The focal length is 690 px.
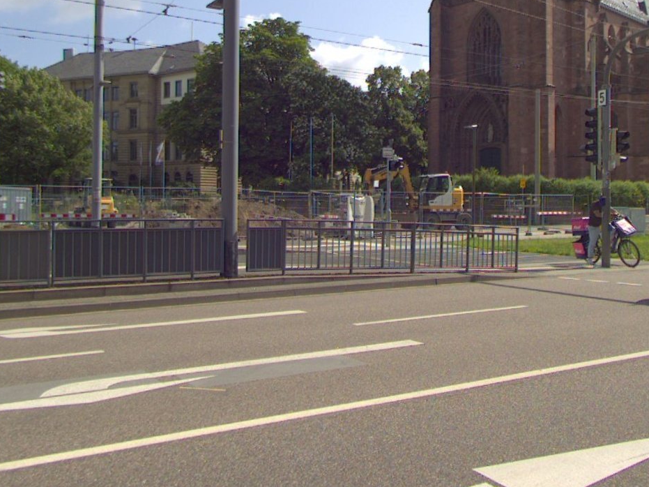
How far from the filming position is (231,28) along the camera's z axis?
1129 cm

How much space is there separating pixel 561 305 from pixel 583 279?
352 cm

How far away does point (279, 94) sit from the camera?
62052 mm

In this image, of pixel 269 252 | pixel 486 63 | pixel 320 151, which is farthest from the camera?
pixel 486 63

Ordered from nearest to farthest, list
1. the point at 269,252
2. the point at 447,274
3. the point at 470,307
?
1. the point at 470,307
2. the point at 269,252
3. the point at 447,274

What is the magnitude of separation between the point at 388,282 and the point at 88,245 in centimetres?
517

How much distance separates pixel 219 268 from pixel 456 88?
58139 mm

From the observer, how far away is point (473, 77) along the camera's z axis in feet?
211

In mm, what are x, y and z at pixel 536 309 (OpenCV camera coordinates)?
(2781, 823, 9135)

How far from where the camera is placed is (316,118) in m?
59.6

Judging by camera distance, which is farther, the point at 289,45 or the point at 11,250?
the point at 289,45

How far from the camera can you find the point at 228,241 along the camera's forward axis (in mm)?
11487

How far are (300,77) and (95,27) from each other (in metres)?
40.9

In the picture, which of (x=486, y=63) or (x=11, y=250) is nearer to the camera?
(x=11, y=250)

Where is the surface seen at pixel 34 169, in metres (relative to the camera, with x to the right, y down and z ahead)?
(-33.19, -8.10, 77.89)

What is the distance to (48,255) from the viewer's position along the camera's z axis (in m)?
10.1

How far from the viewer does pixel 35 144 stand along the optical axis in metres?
73.2

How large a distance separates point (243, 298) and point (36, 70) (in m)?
76.5

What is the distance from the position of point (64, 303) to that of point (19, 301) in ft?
2.02

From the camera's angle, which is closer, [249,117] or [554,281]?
[554,281]

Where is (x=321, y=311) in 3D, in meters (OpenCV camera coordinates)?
(-0.05, 0.85, 9.17)

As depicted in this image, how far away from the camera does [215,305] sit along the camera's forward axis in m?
9.96

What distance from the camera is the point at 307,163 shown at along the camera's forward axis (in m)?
59.6
